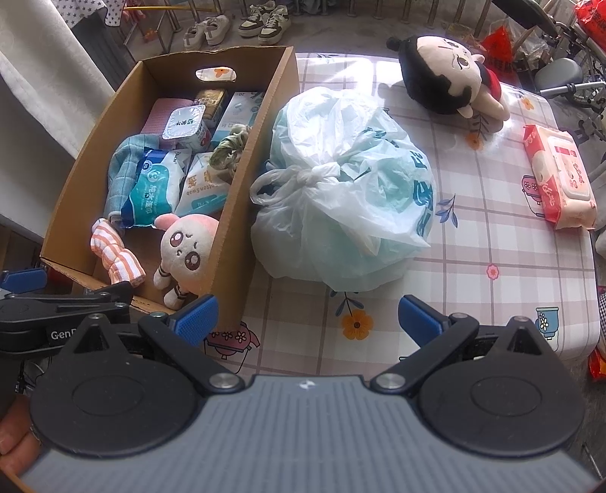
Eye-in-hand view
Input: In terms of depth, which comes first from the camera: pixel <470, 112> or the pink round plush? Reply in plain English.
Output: Out of pixel <470, 112> and the pink round plush, closest to the camera is the pink round plush.
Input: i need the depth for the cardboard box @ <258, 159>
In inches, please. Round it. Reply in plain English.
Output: The cardboard box @ <258, 159> has a depth from the camera of 11 inches.
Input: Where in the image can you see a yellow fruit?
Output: I can't answer that: there isn't a yellow fruit in the photo.
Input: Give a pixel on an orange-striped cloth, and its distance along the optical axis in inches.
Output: <114, 250>, 12 inches
